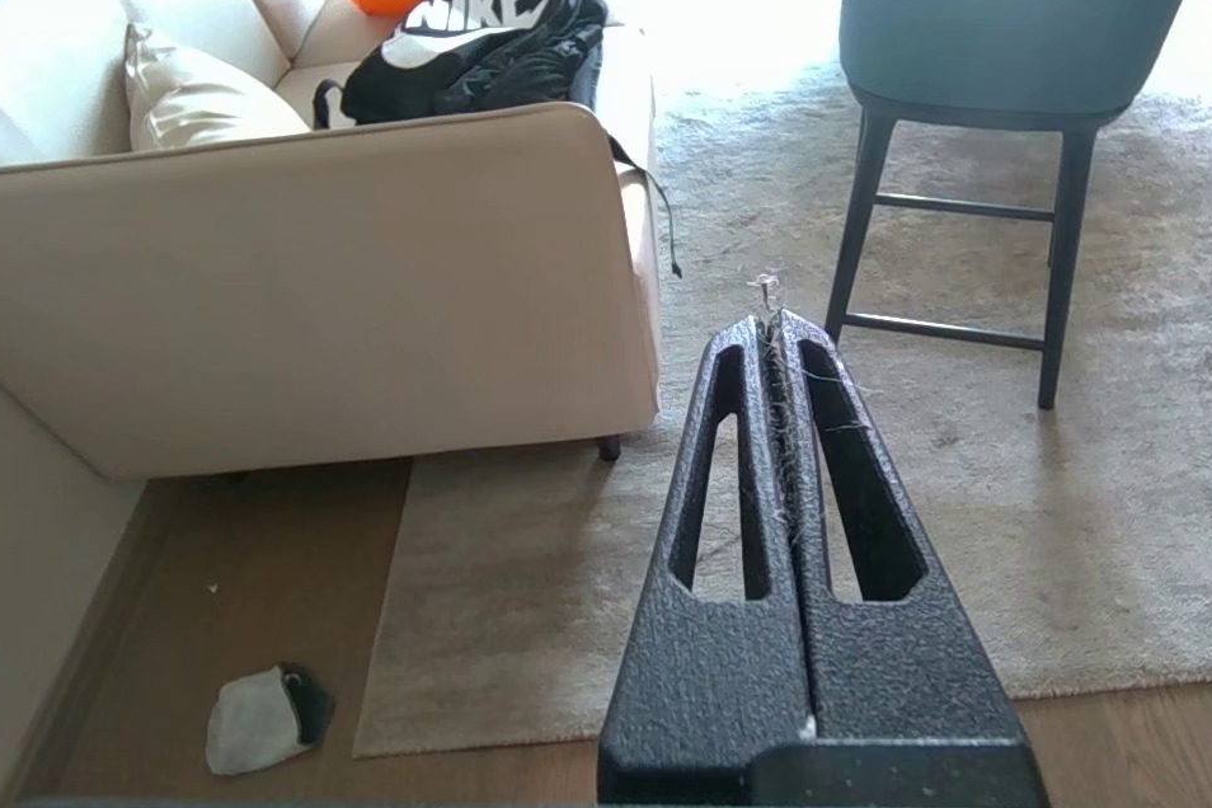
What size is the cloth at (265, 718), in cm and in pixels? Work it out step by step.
Real span ≈ 12.3 cm
Edge pixels: (250, 675), (281, 762)
Span in the image = √((281 − 250)² + (762 − 675)²) = 92 px
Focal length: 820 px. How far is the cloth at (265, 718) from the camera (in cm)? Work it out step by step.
Distance from the camera = focal length × real span / span in the image = 820 × 12.3 / 92 = 109.6 cm
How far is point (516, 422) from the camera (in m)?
1.17
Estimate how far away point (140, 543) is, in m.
1.27
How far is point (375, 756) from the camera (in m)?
1.07
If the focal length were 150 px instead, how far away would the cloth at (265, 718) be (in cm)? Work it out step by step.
Distance from the camera = focal length × real span / span in the image = 150 × 12.3 / 92 = 20.1 cm
